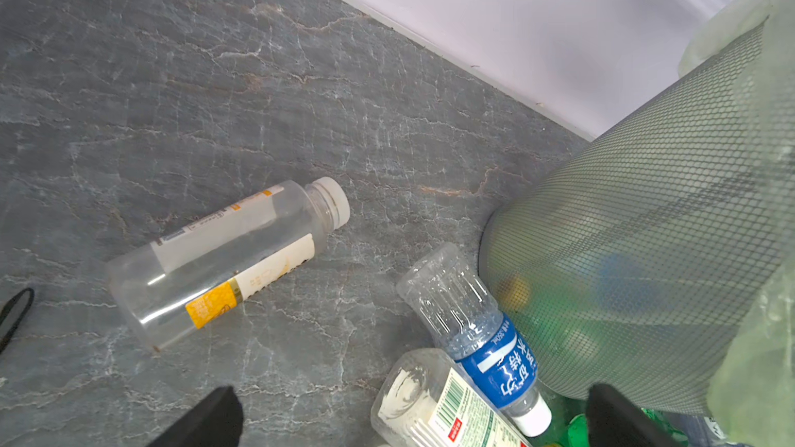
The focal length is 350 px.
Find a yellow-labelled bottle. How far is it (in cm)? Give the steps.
Pixel: (226, 259)
Edge pixels: (212, 213), (254, 293)
Span in pixels = √((254 − 212)² + (293 − 213)²) = 90 px
True span ≈ 5.4 cm
Depth = focal length × true span / span in pixels = 350 × 5.4 / 90 = 21.0 cm
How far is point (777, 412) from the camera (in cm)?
17.5
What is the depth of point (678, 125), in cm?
21.1
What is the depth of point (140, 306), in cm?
18.5
